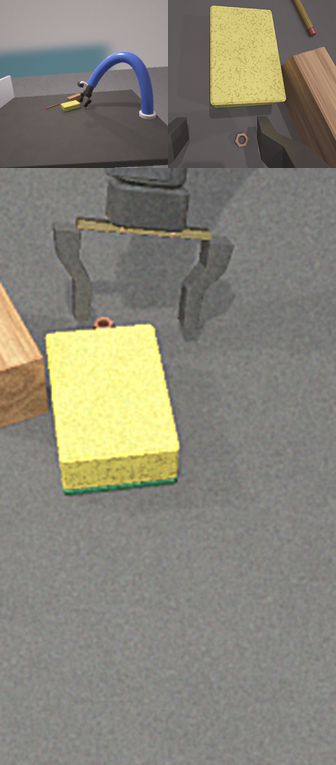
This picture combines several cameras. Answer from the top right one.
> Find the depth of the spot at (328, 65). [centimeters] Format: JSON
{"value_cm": 12.3}
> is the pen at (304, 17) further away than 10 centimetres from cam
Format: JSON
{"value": true}
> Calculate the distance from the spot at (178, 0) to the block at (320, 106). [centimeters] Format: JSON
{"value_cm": 22.7}
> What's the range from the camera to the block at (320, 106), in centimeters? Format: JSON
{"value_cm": 10.9}
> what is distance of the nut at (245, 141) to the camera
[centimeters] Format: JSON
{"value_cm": 13.3}
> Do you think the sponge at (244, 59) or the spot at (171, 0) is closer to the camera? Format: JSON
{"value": "sponge at (244, 59)"}
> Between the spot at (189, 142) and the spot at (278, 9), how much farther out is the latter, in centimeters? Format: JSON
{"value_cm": 8.3}
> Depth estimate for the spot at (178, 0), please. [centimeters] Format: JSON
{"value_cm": 16.9}
